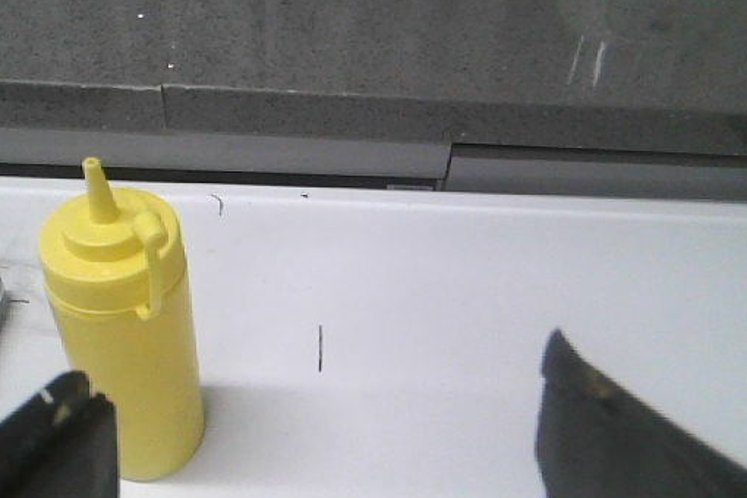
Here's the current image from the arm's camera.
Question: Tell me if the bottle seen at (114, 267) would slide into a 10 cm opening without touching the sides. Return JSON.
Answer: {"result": true}

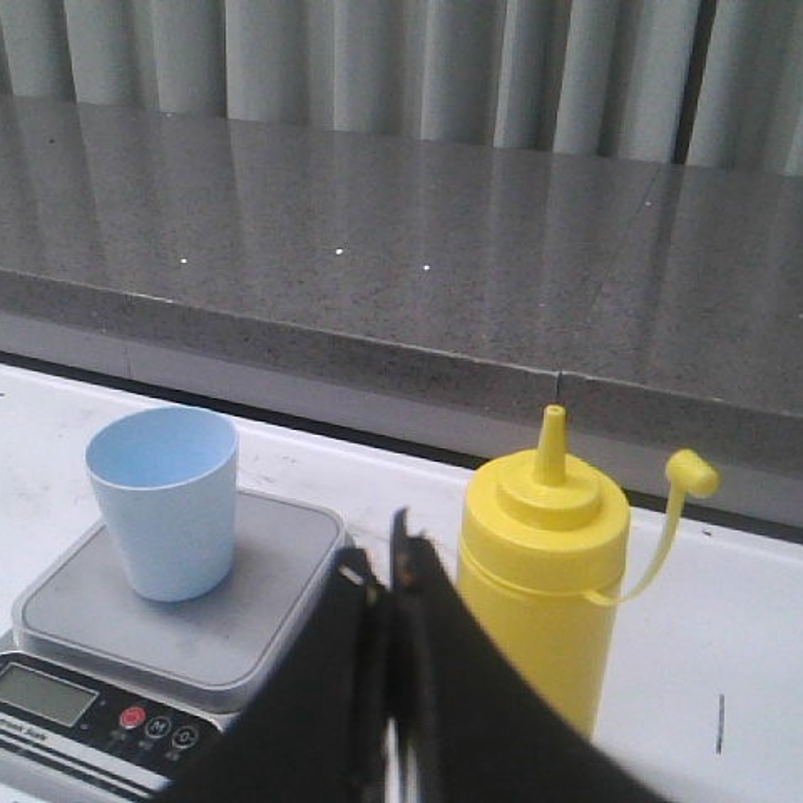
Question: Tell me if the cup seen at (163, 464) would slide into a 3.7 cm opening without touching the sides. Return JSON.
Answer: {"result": false}

